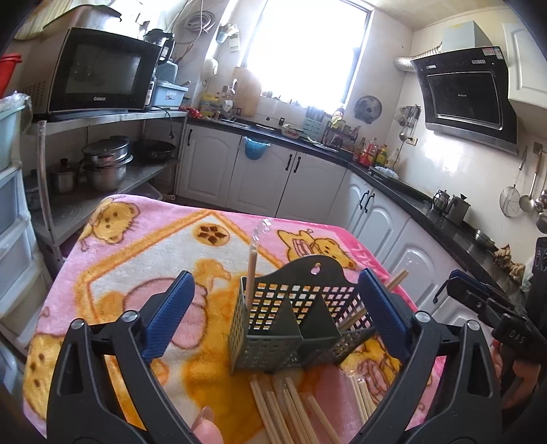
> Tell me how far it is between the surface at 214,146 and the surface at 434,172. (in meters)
1.67
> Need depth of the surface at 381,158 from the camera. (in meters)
1.71
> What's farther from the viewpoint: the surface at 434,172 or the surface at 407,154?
surface at 407,154
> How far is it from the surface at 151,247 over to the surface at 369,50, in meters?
2.51
